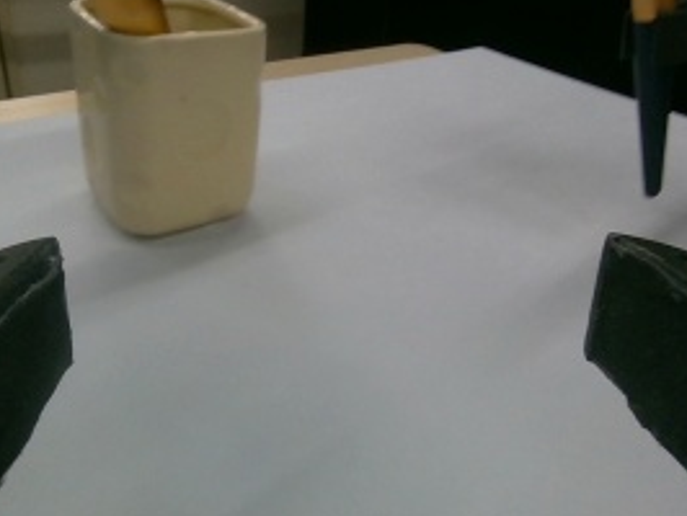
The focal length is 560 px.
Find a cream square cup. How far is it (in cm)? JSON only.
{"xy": [166, 86], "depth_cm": 25.5}
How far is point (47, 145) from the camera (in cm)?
38.5
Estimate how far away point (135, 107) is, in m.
0.256
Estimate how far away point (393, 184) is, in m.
0.381
